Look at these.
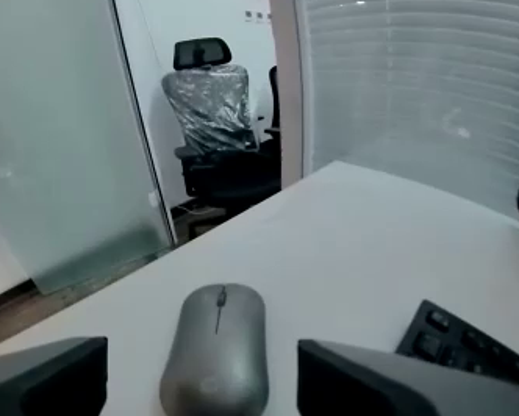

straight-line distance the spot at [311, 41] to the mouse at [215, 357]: 51.1 cm
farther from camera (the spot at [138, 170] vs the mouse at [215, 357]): the spot at [138, 170]
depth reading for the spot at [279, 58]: 44.7 cm
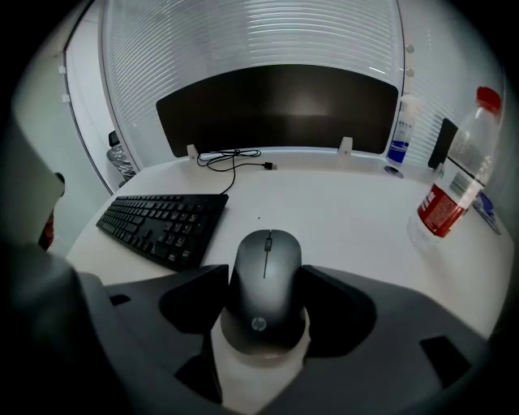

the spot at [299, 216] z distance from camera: 17.4 cm
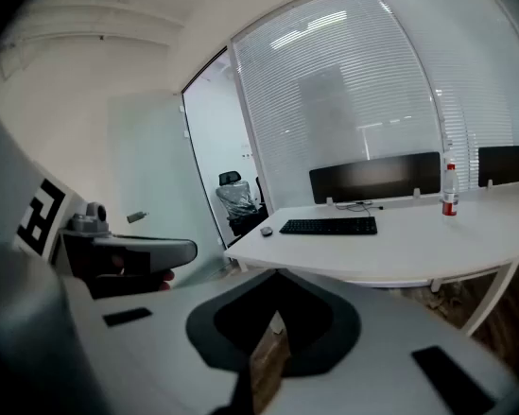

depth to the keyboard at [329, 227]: 57.6 cm
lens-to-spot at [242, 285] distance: 8.0 cm
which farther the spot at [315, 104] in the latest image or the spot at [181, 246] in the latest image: the spot at [315, 104] in the latest image
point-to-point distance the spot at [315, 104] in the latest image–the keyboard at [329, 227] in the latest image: 76.9 cm
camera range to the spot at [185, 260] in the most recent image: 15.0 cm
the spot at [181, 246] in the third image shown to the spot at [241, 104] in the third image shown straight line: 125.9 cm
